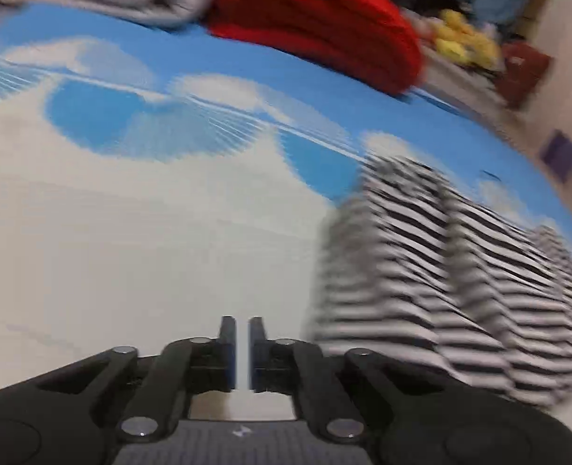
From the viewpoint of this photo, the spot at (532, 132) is 142.4cm away.
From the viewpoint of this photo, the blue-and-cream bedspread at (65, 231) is 21.9cm away.
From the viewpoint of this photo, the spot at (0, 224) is 19.6cm away.
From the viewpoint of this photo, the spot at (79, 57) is 41.2cm away.
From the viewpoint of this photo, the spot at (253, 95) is 50.4cm away.
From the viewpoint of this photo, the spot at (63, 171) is 25.6cm away.
